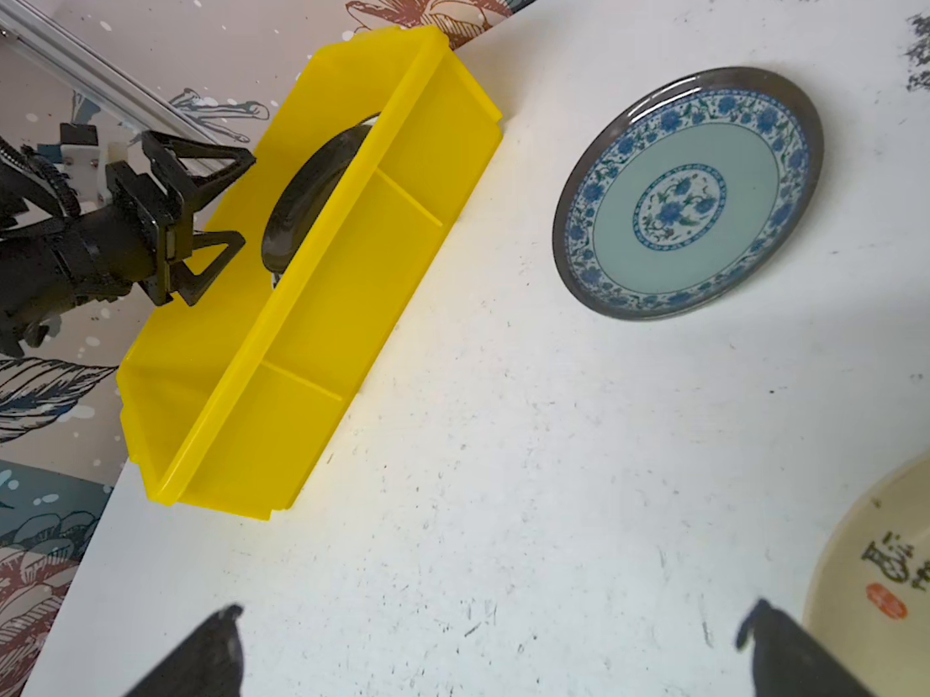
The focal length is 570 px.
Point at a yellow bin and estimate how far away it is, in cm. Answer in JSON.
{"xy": [245, 370], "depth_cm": 37.7}
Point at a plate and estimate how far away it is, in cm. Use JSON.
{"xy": [688, 191], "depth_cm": 32.2}
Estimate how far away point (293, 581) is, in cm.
40.0
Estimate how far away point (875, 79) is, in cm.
28.1
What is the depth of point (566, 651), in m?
0.256
